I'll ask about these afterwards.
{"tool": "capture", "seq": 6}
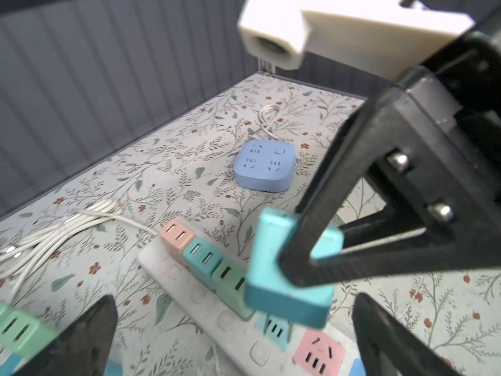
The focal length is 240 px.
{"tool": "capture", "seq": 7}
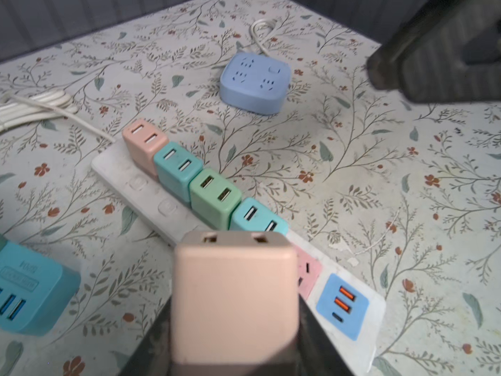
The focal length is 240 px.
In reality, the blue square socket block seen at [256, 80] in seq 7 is 9.9 centimetres wide.
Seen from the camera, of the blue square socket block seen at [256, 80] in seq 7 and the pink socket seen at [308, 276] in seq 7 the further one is the blue square socket block.
